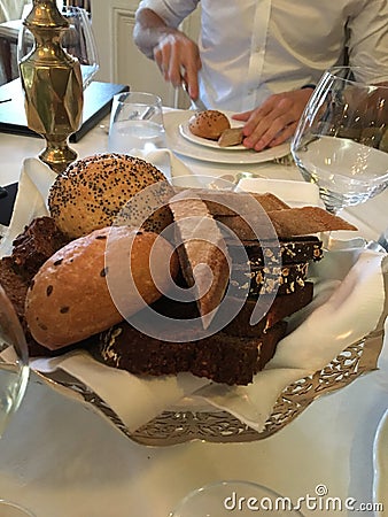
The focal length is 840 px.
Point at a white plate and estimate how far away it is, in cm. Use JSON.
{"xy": [211, 153], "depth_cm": 108.3}
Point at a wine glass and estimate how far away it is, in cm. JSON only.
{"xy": [69, 41], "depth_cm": 107.1}
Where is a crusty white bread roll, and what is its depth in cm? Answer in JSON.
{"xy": [95, 283], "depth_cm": 55.3}
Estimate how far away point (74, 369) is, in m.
0.541
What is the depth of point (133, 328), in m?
0.553
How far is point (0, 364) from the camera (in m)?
0.501
